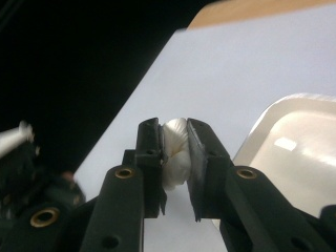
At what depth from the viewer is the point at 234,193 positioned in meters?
0.068

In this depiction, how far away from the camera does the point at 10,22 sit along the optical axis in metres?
0.807

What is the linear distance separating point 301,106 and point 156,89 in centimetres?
28.9

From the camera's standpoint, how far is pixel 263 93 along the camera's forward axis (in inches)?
11.22

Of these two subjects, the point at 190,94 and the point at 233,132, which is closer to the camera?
the point at 233,132

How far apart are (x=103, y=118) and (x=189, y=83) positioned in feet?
2.194

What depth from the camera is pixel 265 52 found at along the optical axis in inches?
12.60

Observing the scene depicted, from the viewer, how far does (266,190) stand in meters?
0.065

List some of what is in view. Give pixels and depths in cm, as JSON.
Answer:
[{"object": "white marshmallow", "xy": [175, 157], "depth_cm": 9.2}]

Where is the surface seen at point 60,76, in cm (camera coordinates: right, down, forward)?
(-43.8, -20.3, 89.5)

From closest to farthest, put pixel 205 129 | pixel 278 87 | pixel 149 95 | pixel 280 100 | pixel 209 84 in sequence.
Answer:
pixel 205 129
pixel 280 100
pixel 278 87
pixel 209 84
pixel 149 95

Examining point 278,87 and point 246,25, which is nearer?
point 278,87

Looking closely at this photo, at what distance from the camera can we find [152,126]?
4.09 inches

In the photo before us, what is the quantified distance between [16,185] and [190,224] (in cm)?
18.1

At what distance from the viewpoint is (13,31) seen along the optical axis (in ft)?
2.683

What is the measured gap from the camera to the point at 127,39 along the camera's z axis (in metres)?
0.931

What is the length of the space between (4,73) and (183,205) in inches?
36.25

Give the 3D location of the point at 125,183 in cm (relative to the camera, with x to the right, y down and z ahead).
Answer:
(-1.2, 1.7, 6.5)
